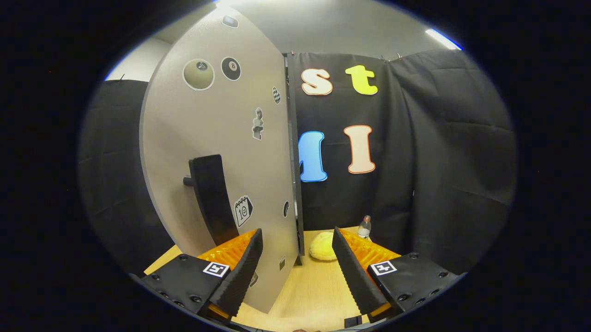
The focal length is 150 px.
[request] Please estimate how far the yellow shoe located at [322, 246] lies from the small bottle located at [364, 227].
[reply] 8.6 in
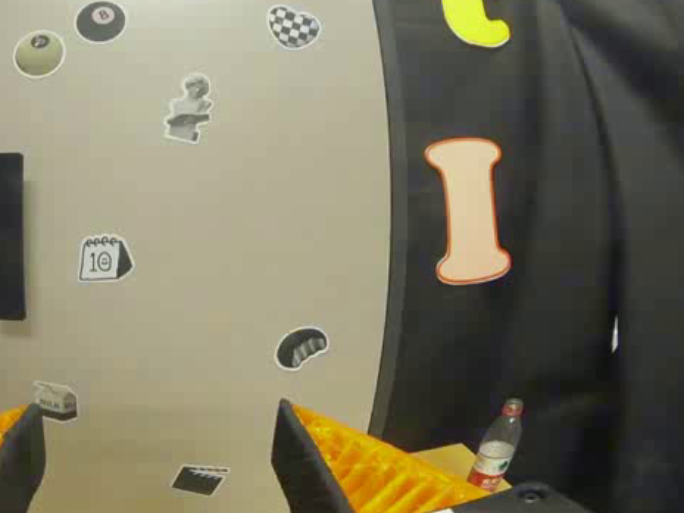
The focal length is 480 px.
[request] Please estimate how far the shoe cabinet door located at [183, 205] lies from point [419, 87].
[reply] 27.8 in
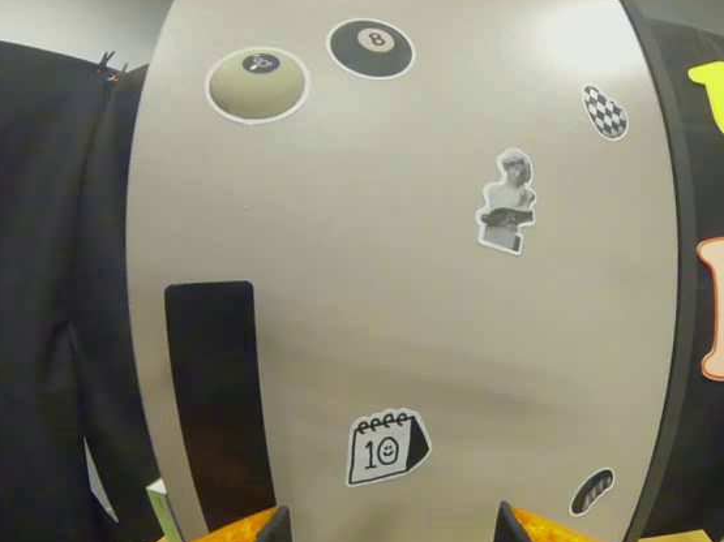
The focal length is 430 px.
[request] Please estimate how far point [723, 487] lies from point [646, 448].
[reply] 25.6 in
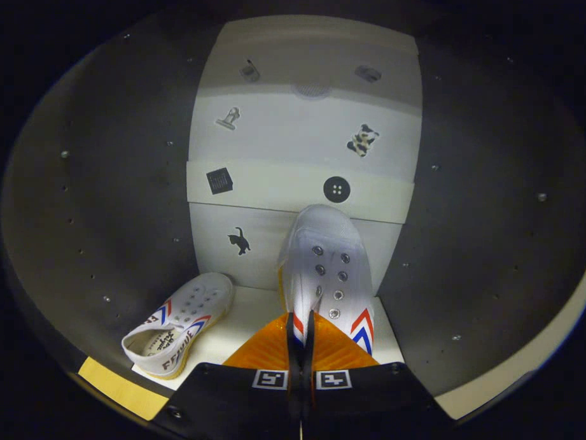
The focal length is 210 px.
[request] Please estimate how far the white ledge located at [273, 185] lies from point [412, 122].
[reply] 9.6 in
